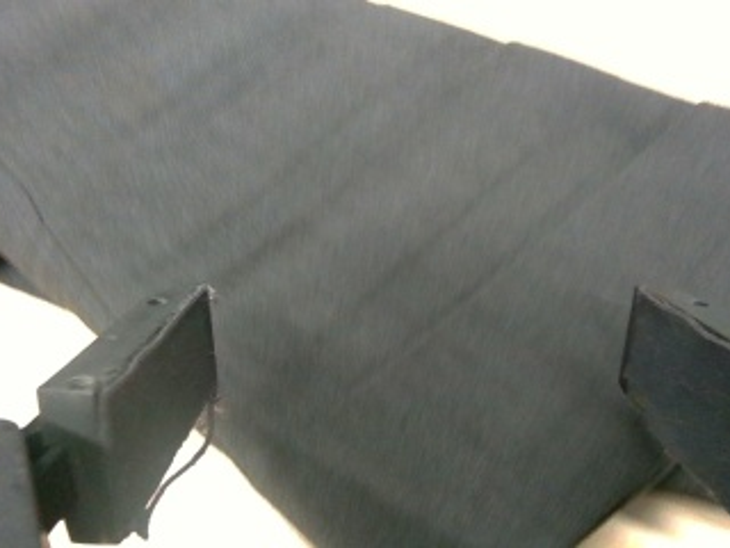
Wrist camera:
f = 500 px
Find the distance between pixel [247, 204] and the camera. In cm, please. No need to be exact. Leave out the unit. 18
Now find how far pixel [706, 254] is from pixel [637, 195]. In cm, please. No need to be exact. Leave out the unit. 3
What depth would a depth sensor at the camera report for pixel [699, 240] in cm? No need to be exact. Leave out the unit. 16
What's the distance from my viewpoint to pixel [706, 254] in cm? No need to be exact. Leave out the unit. 15
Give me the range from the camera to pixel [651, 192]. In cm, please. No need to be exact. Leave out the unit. 17
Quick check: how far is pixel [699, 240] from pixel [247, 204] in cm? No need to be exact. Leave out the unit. 15
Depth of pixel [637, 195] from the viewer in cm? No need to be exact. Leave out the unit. 17
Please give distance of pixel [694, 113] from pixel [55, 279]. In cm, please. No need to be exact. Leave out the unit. 24
